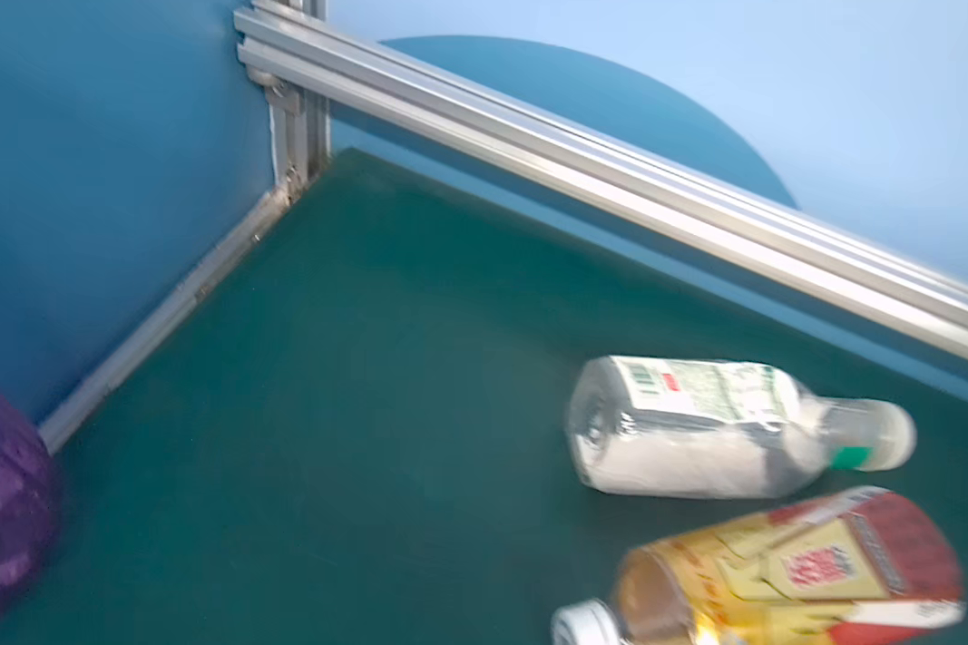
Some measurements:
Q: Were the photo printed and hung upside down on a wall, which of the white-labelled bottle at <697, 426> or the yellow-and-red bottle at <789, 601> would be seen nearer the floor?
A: the white-labelled bottle
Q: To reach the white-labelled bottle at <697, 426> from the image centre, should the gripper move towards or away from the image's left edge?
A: away from
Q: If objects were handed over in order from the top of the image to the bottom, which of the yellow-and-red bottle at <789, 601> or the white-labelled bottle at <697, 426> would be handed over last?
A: the yellow-and-red bottle
